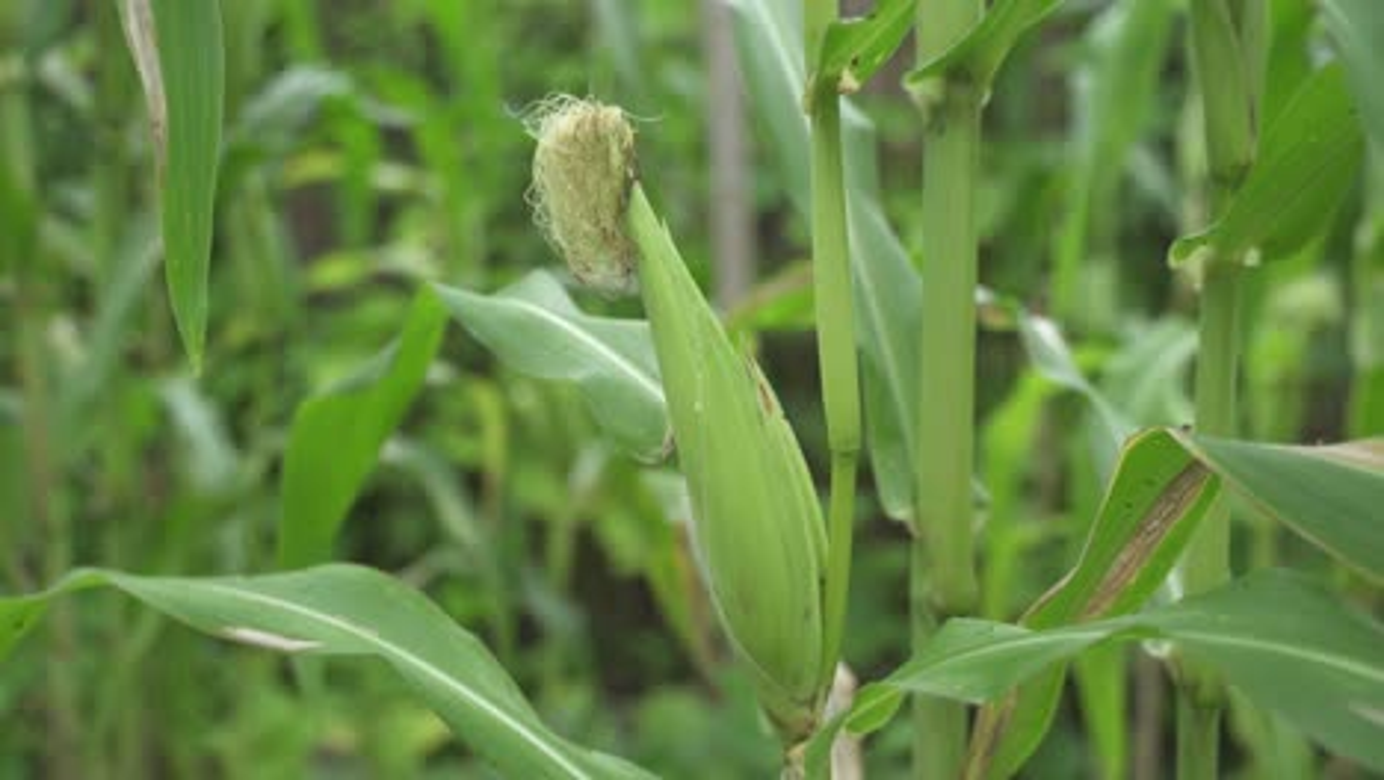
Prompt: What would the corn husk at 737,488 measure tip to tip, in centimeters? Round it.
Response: About 21 centimeters

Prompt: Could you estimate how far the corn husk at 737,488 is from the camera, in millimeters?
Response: About 974 millimeters

